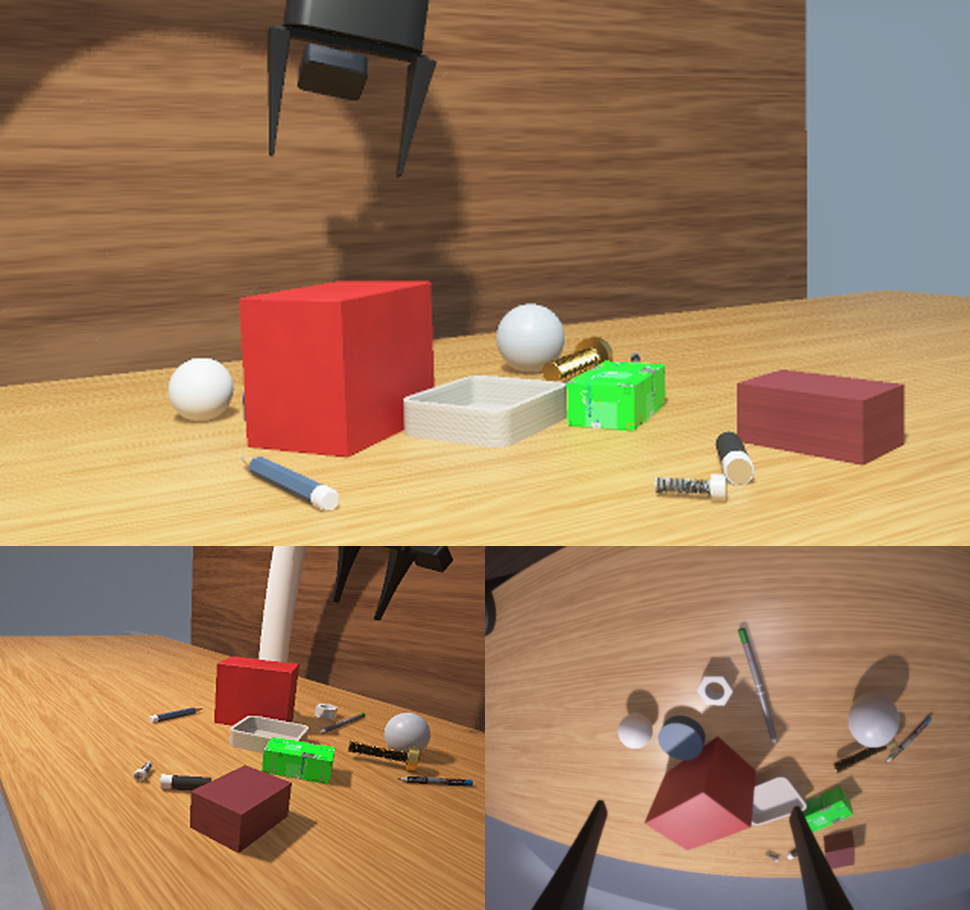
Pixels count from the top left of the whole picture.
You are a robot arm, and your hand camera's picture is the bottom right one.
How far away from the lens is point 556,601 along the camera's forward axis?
0.234m

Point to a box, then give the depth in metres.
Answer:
(704,798), 0.247 metres

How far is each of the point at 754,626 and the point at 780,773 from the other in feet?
0.586

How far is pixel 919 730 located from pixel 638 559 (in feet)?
1.213

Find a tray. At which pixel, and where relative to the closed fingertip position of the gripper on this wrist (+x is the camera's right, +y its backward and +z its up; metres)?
(776, 795), offset (0.085, -0.234, -0.052)

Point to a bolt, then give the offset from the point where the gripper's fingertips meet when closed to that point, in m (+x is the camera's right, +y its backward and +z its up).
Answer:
[864,755], offset (0.178, -0.155, 0.011)

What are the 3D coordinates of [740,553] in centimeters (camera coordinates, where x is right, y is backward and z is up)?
(1.5, -19.8, 15.6)

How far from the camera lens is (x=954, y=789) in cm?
32.2

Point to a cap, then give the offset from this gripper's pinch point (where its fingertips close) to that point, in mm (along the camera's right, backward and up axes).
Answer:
[681,737], offset (-40, -177, 31)

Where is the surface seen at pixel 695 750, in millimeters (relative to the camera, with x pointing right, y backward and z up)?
(-38, -311, -26)

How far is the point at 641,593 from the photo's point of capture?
22.6cm

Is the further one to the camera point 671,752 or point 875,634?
point 671,752

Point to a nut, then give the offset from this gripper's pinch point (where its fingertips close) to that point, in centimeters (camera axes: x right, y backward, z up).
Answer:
(711, 695), offset (-0.2, -15.0, 7.8)

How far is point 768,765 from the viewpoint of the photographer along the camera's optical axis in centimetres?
33.3

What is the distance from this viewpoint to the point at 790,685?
268mm

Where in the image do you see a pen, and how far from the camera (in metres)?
[758,682], 0.262 metres

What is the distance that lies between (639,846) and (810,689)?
19.46 inches

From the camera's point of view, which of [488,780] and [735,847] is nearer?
[735,847]

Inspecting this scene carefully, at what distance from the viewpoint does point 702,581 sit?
0.709 ft

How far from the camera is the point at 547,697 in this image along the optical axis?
1.034ft

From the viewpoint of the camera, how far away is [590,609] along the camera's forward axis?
238 mm

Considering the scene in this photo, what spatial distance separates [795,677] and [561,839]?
764 mm
